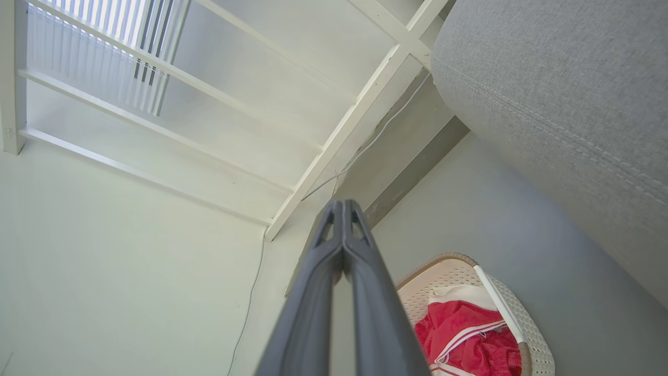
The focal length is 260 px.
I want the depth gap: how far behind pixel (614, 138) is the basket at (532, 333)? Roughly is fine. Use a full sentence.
The difference in camera distance, the basket at (532, 333) minus pixel (614, 138), is 18 centimetres.
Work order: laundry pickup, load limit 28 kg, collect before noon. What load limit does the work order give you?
28 kg
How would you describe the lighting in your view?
Soft and fairly bright
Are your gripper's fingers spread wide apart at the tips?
No, the tips are together.
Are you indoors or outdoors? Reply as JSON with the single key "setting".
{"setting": "indoors"}
